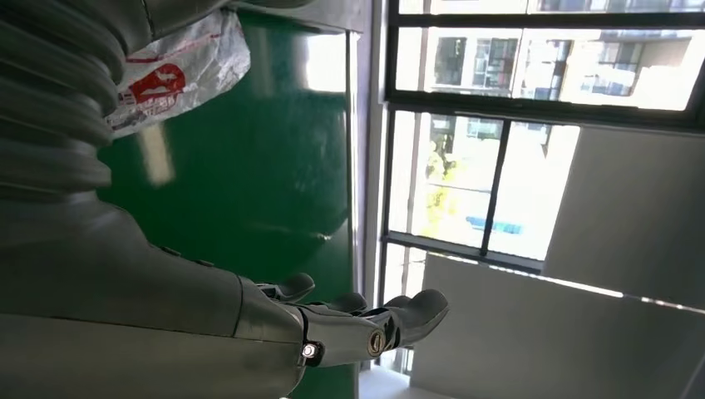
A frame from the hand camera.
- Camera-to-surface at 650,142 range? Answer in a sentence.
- I'd say 1.71 m.
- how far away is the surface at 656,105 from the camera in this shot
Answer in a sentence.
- I'd say 1.75 m.
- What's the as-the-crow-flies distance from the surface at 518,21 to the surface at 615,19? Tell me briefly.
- Roughly 0.43 m in a straight line.
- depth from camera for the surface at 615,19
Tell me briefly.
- Roughly 1.70 m.
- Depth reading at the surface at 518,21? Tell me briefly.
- Estimated at 1.88 m.
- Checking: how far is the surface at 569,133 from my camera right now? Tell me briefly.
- About 1.92 m from the camera.
